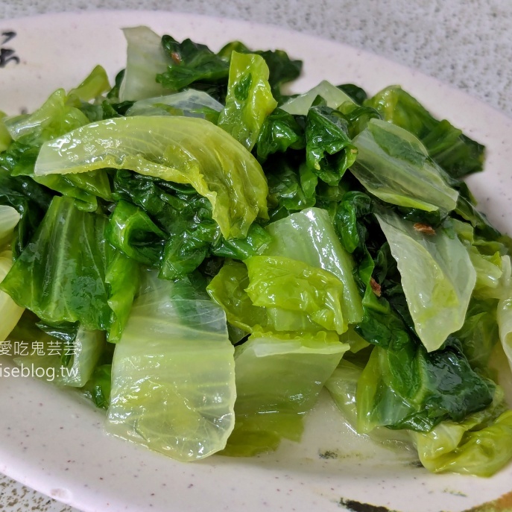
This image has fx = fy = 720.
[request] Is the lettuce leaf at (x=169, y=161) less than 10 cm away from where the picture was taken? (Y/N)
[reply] N.
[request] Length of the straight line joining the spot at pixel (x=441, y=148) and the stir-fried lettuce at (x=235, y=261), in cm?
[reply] 9.5
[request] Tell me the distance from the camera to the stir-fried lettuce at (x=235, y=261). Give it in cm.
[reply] 22.5
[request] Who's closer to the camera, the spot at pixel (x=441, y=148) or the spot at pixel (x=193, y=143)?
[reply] spot at pixel (x=193, y=143)
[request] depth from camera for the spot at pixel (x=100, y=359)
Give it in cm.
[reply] 22.8
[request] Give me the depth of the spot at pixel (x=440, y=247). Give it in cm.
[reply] 22.3
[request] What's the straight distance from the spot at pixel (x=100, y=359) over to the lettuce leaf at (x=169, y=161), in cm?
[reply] 6.7
